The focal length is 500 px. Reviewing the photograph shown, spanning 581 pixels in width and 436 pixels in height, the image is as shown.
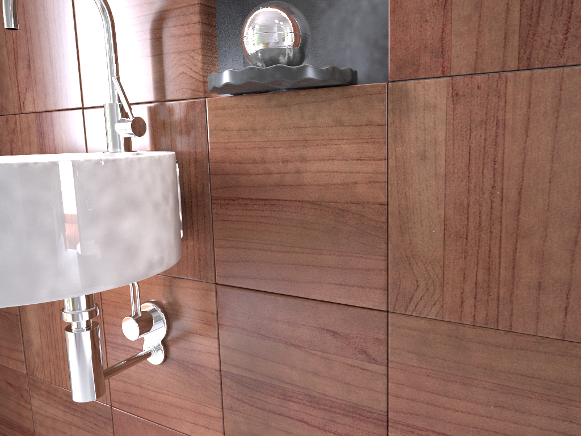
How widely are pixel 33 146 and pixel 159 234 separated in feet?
1.88

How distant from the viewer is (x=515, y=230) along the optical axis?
0.61 metres

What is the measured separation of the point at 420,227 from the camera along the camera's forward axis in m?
0.67

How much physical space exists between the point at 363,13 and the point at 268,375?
0.61m

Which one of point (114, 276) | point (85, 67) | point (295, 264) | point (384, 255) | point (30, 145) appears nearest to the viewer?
point (114, 276)

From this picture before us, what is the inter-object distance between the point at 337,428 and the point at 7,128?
3.14ft

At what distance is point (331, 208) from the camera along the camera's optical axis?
2.42 feet

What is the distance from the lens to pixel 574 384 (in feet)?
1.97

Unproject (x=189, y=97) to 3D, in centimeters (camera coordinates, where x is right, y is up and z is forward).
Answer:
(-17, 20, 85)

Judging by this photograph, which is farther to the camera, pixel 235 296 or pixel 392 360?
pixel 235 296

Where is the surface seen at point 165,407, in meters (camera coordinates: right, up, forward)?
(-0.25, -0.38, 1.00)

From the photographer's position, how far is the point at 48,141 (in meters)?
1.07

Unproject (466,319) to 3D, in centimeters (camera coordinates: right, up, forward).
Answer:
(23, -13, 66)

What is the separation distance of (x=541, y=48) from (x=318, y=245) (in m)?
0.39

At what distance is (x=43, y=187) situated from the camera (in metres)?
0.58

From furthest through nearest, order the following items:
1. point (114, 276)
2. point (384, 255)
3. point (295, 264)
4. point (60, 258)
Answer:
point (295, 264)
point (384, 255)
point (114, 276)
point (60, 258)

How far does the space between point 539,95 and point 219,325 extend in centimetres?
61

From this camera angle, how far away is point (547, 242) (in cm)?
59

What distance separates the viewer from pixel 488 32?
593mm

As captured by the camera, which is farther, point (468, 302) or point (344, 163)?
point (344, 163)

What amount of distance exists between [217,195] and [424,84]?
1.26 ft

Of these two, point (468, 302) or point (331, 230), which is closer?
point (468, 302)

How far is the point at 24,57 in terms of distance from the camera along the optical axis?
42.1 inches
